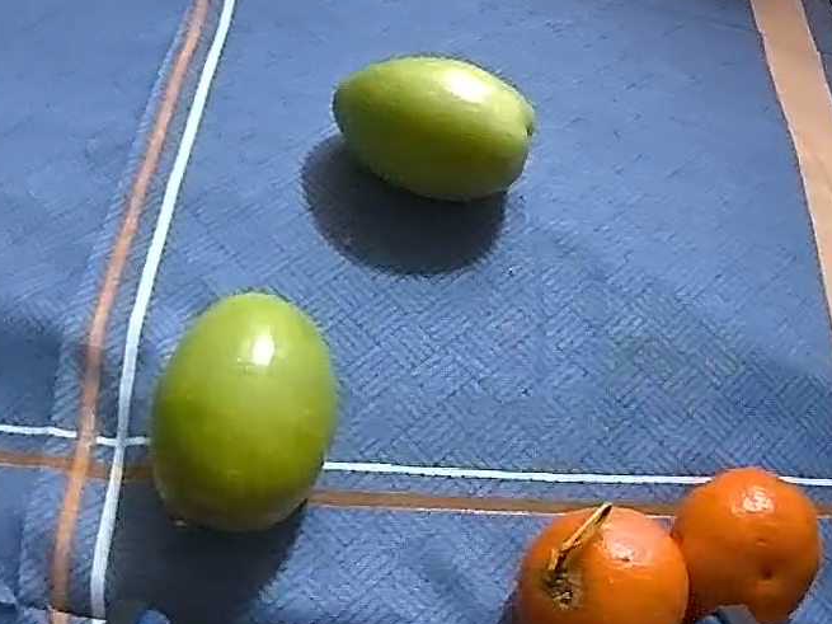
Input: If the robot grabbed at the view's centre and missed the green mango at (244, 404), on which side of the green mango at (244, 404) did that attempt land, left or right?
Output: right
Input: If you ran np.flipud on the photo, which side would the green mango at (244, 404) appear on, right or left?
Output: left
